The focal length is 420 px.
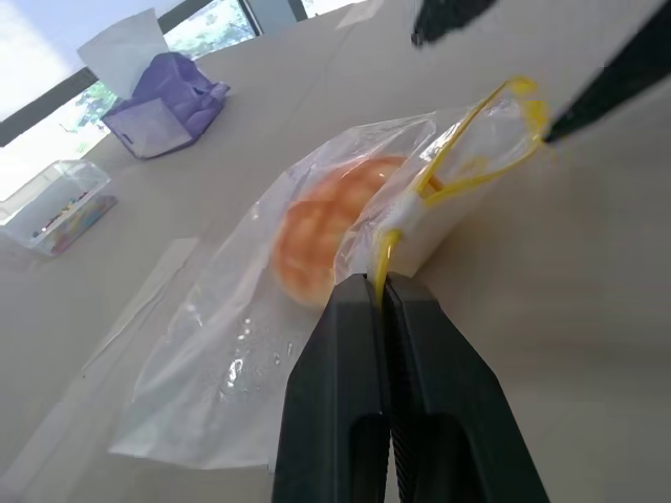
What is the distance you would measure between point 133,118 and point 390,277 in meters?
0.451

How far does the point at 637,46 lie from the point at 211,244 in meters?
0.250

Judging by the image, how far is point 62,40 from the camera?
0.713m

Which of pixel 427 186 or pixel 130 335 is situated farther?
pixel 130 335

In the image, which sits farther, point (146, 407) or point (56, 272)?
point (56, 272)

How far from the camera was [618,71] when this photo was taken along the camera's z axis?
10.9cm

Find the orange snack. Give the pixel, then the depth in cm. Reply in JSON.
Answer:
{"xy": [319, 230], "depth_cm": 19.1}

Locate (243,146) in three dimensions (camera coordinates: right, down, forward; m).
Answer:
(-0.087, -0.107, 0.394)

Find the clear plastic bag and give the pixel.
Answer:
(230, 347)

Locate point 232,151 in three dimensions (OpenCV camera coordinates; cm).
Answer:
(-9.9, -10.3, 39.7)

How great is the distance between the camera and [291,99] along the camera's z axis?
0.429 meters

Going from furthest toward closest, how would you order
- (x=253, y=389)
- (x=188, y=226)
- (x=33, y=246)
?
1. (x=33, y=246)
2. (x=188, y=226)
3. (x=253, y=389)

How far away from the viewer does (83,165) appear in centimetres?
44.2

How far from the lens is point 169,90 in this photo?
16.86 inches

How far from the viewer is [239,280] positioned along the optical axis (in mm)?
244

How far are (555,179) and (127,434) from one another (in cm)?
24.0

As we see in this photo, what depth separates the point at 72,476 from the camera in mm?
194

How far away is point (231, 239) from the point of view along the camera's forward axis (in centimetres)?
28.3

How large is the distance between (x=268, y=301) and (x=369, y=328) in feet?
0.509
